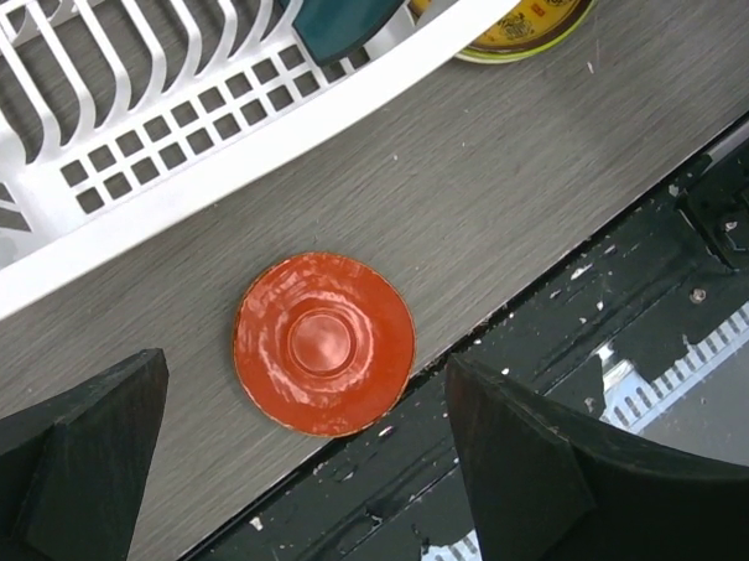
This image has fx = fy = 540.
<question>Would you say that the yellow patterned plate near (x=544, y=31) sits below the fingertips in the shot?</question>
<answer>No.</answer>
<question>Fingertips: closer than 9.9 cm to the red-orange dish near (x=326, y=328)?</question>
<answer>No</answer>
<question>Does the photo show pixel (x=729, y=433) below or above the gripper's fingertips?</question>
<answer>Pixel (x=729, y=433) appears below the gripper's fingertips in the photo.</answer>
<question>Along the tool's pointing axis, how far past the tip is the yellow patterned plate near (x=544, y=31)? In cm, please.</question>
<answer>Still 29 cm.</answer>
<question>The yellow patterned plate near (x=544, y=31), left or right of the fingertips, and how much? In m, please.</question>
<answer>It comes to 0.16 m right.</answer>
